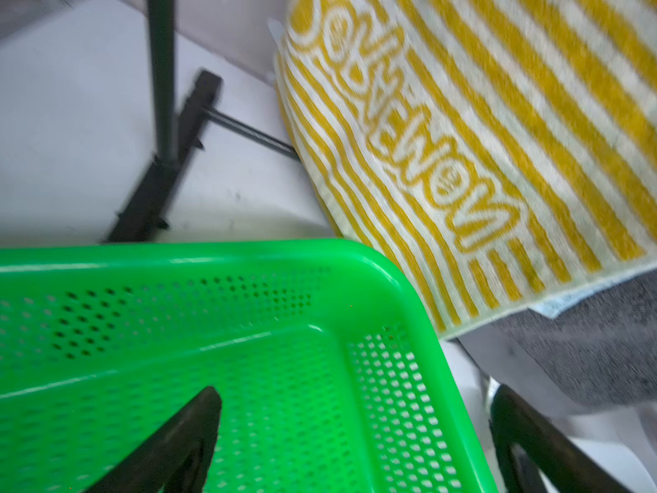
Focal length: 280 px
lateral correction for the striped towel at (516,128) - Right
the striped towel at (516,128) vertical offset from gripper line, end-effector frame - 2.7 inches up
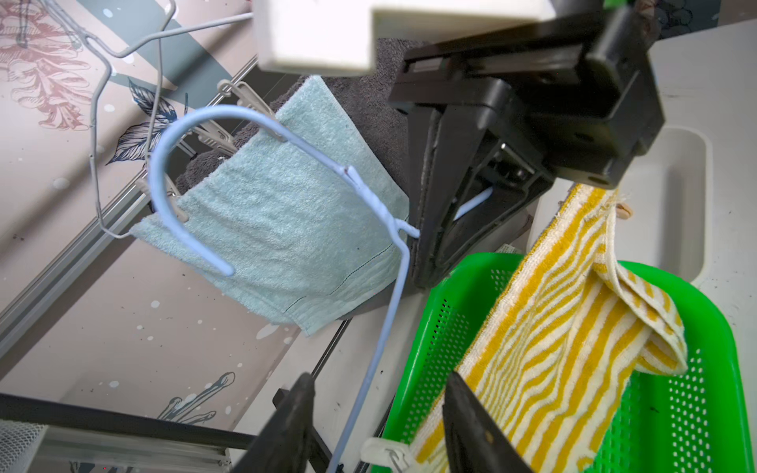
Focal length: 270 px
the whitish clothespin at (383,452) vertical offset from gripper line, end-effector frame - 4.2 inches down
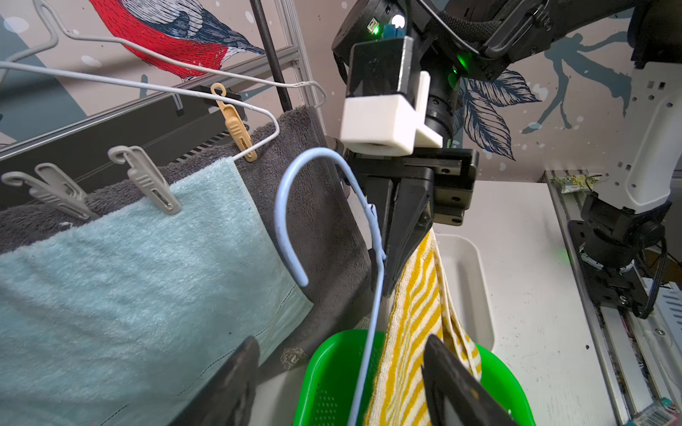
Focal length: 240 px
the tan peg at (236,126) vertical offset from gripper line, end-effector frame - 1.9 inches up
